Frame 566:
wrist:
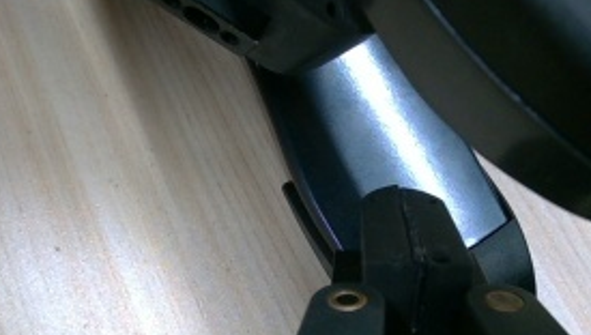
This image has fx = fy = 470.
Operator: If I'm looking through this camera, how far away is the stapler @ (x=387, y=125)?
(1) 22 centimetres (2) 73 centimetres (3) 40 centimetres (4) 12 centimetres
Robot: 4
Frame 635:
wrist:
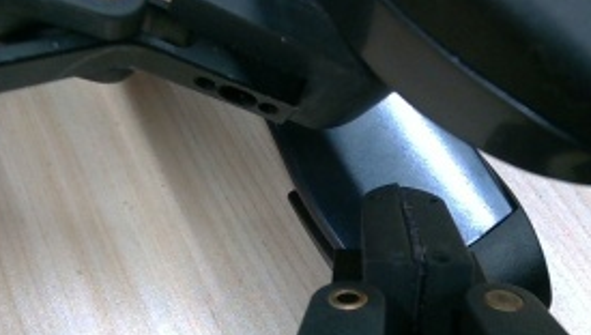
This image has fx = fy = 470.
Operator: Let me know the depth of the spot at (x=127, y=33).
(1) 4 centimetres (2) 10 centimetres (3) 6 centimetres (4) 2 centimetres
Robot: 3
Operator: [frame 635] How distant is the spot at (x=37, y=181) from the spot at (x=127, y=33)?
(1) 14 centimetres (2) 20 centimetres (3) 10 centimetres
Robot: 3
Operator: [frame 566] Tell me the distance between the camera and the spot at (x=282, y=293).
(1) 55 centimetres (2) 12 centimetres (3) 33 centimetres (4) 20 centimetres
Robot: 2
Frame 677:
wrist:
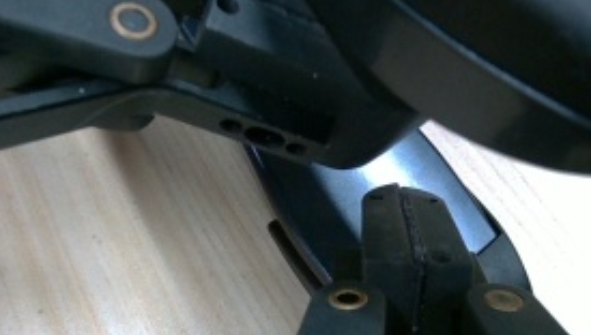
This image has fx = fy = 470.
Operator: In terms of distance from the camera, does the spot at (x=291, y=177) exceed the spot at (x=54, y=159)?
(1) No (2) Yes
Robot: 1
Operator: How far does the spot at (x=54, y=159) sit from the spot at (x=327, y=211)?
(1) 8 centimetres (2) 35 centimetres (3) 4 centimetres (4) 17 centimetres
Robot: 1
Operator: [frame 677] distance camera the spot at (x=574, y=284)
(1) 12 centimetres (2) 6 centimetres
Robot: 1
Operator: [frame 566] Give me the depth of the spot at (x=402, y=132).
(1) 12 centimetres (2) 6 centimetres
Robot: 1
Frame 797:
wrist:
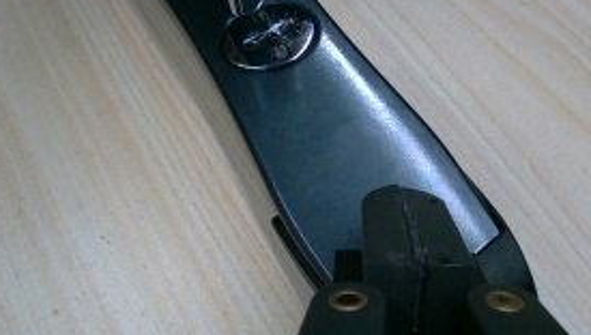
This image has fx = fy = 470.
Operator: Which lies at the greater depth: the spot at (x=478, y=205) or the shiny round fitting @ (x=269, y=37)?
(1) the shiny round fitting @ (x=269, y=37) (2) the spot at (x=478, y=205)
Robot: 1
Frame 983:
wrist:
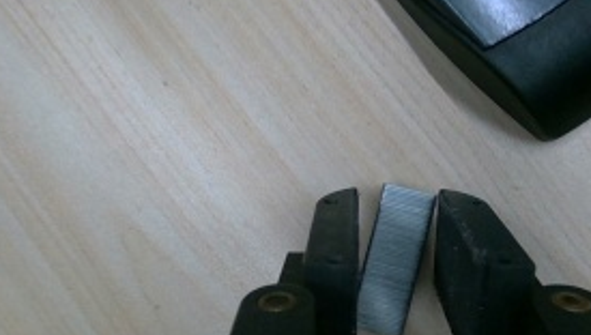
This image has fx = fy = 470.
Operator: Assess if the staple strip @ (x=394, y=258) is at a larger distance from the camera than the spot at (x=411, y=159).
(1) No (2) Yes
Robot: 1
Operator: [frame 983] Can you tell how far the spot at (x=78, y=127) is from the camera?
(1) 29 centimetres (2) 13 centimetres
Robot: 2
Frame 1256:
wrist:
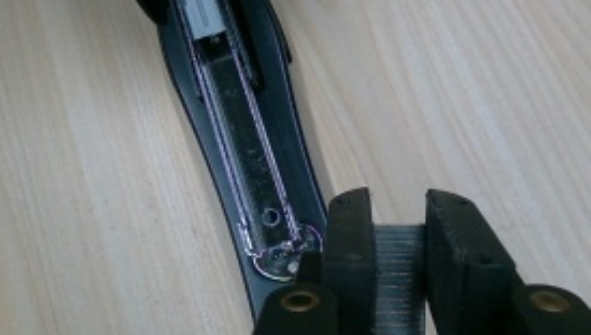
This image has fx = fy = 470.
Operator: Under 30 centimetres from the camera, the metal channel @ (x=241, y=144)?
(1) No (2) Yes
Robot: 2
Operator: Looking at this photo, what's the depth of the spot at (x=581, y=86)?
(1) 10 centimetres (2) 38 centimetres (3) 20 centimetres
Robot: 3
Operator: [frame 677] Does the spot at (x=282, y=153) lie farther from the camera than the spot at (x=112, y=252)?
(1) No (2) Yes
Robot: 1
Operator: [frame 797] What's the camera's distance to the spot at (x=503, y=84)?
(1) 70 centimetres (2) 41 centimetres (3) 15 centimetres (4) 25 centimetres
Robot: 3
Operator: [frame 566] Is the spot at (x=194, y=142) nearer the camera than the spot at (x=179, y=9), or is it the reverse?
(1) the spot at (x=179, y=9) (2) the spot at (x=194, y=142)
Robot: 1
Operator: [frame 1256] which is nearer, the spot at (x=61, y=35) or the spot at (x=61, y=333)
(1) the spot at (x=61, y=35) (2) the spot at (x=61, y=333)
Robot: 2
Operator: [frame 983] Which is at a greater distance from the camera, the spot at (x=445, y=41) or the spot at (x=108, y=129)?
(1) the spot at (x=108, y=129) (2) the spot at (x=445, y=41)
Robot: 1
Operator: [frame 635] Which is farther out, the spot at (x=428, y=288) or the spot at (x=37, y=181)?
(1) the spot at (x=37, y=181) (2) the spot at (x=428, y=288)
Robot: 1
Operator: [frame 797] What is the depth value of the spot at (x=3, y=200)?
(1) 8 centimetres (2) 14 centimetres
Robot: 2
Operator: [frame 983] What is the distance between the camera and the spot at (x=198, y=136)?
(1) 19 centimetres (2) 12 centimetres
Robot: 2
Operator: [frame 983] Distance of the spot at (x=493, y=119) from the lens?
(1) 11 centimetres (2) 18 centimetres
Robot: 1
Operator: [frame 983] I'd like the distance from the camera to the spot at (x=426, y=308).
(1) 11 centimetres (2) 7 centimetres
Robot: 1
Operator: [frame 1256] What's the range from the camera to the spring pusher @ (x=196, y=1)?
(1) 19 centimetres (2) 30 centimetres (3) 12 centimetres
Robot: 1
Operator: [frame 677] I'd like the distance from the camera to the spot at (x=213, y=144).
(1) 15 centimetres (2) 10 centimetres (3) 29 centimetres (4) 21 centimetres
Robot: 1
